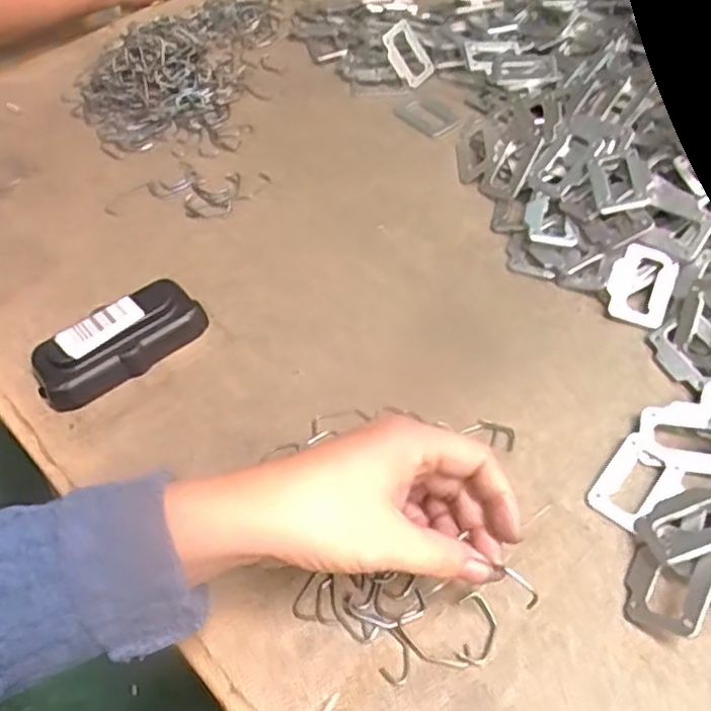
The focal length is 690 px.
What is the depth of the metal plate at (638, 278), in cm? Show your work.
Opposite edges: (652, 247), (627, 323)
True span ≈ 5.2 cm
Span in pixels = √((652 - 627)² + (323 - 247)²) = 80 px
Distance from the camera = focal length × true span / span in pixels = 690 × 5.2 / 80 = 44.9 cm
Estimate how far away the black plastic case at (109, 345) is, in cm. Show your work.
Opposite edges: (38, 391), (199, 303)
True span ≈ 11.7 cm
Span in pixels = √((199 - 38)² + (391 - 303)²) = 183 px
Distance from the camera = focal length × true span / span in pixels = 690 × 11.7 / 183 = 44.1 cm
